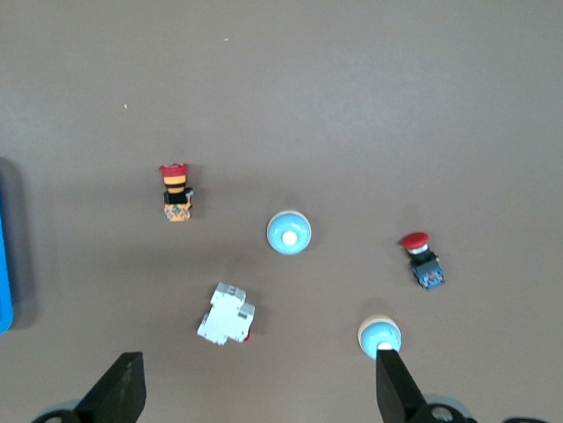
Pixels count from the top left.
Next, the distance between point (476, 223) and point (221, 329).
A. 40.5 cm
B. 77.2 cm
A.
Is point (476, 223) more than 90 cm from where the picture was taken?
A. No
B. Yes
A.
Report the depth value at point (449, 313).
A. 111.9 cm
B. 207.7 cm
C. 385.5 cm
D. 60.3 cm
D.
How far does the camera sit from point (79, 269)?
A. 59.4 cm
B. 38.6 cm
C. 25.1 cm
A.
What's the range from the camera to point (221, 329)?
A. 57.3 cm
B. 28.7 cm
A.
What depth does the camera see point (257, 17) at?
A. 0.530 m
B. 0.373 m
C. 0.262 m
A.
